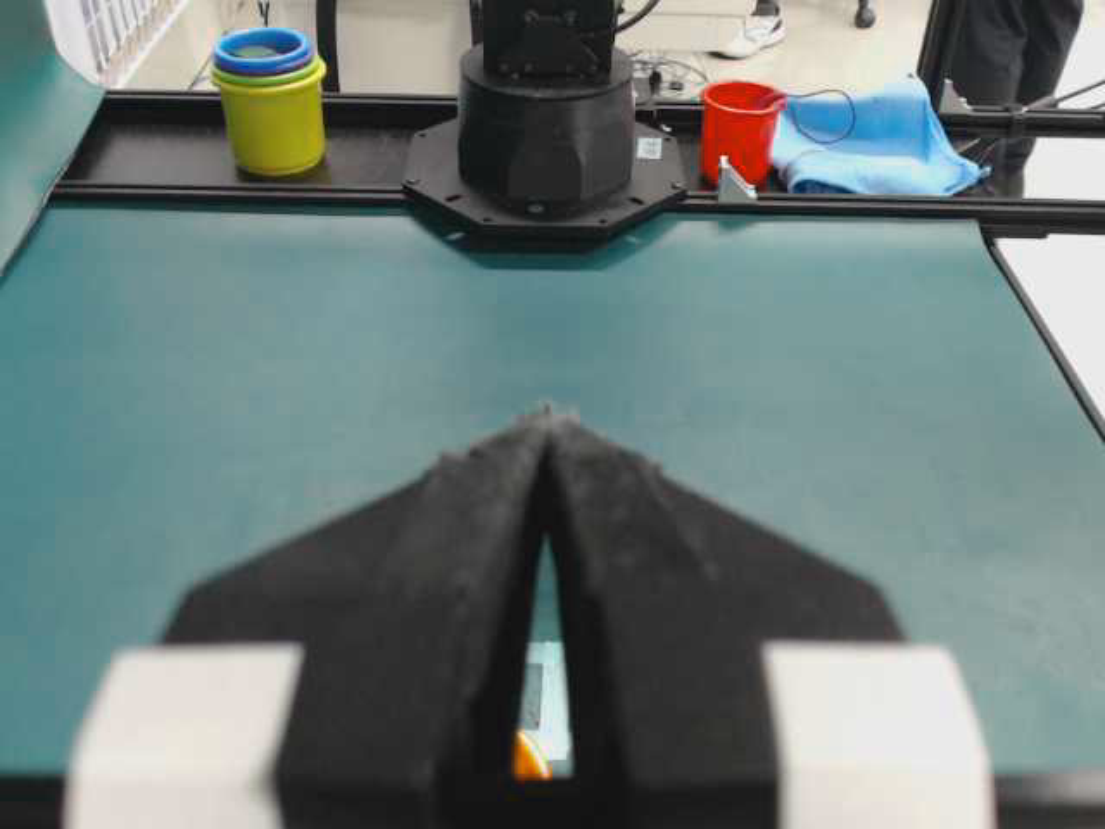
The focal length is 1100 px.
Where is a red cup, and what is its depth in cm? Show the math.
Pixel: (741, 126)
Endpoints: (701, 132), (773, 136)
Size in pixels = sqrt((773 - 701)^2 + (136 - 132)^2) = 72 px
Actual size ≈ 5.4 cm
Distance from the camera = focal length * actual size / size in pixels = 1100 * 5.4 / 72 = 82.5 cm
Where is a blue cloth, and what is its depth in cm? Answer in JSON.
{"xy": [872, 145], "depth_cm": 88.5}
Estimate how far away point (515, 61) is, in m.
0.684
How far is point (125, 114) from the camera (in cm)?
95.3
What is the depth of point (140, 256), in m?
0.767
